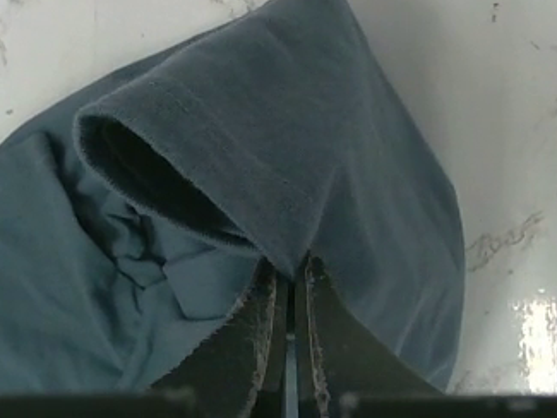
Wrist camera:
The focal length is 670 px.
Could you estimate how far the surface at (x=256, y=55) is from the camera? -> Seen from the camera, the surface at (x=256, y=55) lies at a depth of 6.6 inches.
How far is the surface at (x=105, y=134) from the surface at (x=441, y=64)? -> The surface at (x=441, y=64) lies at a distance from the surface at (x=105, y=134) of about 8.2 inches.
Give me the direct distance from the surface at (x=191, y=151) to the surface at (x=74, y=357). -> Straight-line distance, the surface at (x=191, y=151) to the surface at (x=74, y=357): 9.5 inches.
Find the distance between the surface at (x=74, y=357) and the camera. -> From the look of it, the surface at (x=74, y=357) is 13.6 inches from the camera.
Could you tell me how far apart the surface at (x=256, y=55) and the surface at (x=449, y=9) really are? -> Measured in 3D, the distance from the surface at (x=256, y=55) to the surface at (x=449, y=9) is 6.7 inches.
